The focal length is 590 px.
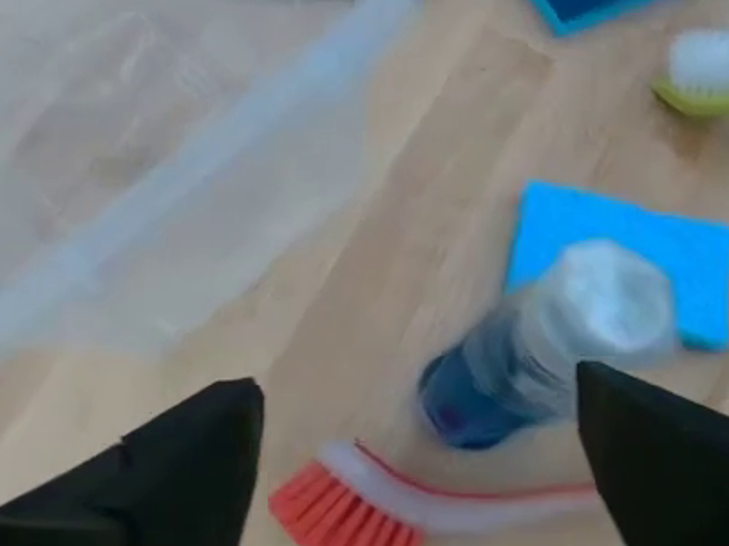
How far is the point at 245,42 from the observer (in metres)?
0.340

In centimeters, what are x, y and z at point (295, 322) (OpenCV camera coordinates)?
(-3.4, 2.5, 28.9)

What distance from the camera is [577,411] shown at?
0.349ft

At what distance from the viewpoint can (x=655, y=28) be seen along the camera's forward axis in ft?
1.121

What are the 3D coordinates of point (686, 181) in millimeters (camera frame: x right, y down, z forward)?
(171, -48, 311)

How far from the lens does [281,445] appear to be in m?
0.270

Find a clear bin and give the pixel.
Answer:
(104,188)

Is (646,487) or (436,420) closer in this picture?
(646,487)

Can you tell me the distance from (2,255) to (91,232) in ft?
0.646

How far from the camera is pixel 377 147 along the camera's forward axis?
1.047 feet

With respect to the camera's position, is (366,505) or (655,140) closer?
(366,505)

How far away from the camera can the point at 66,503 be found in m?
0.060

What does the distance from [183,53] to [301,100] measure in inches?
8.53

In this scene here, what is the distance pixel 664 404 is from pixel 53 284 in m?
0.132

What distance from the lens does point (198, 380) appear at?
0.280 meters

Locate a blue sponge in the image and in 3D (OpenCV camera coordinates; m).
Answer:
(695, 273), at (0.158, 0.001, 0.280)

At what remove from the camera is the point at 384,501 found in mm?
243

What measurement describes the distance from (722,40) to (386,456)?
266 millimetres

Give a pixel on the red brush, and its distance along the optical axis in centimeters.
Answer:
(346, 521), 24.0 centimeters

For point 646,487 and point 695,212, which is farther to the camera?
point 695,212
